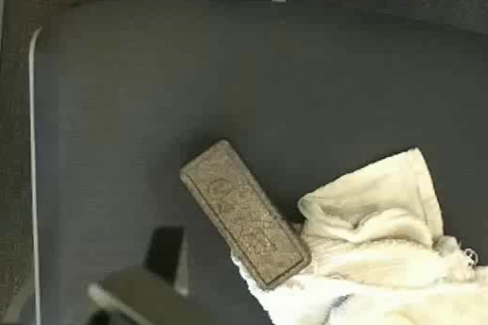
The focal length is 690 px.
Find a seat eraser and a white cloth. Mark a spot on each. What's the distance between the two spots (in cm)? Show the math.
Seat eraser: pixel (249, 213), depth ≈ 59.2 cm
White cloth: pixel (392, 284), depth ≈ 62.5 cm
Offset across the image ≈ 14.5 cm
Depth offset = 62.5 − 59.2 = 3.3 cm
Straight-line distance = √(offset across the image² + depth offset²) = √(14.5² + 3.3²) = 14.9 cm
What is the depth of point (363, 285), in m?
0.621
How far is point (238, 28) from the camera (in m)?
0.574
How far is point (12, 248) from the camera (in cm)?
134.5
